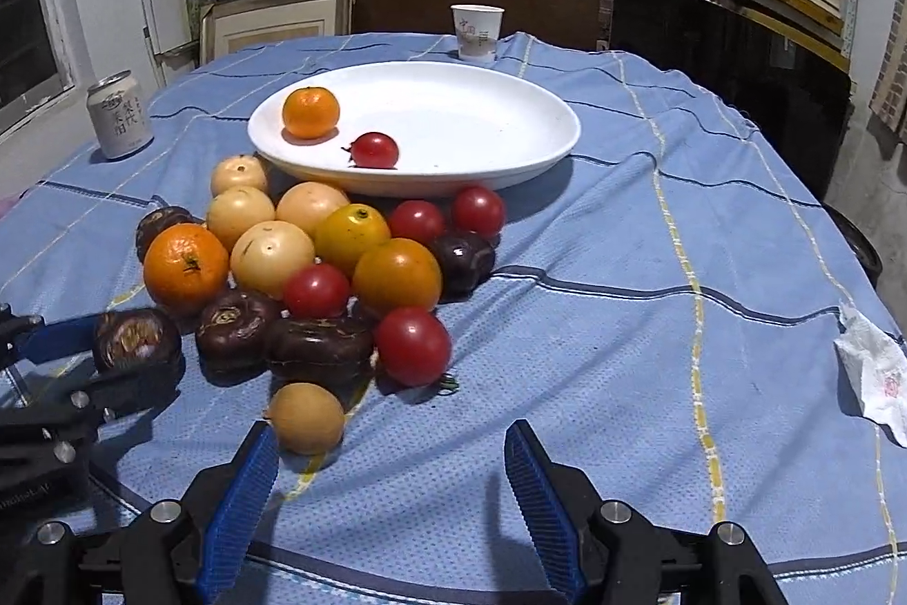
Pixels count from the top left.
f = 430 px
- Jaw opening for the small brown fruit seen at (x=306, y=419)?
- Around 28 millimeters.
- How far away from the viewer does the paper cup seen at (x=478, y=30) sit?
- Around 480 millimeters.
- How far does the camera sit from the small brown fruit seen at (x=306, y=419)?
- Around 139 millimeters.
- what depth is the drink can seen at (x=119, y=119) at
- Around 341 millimeters.
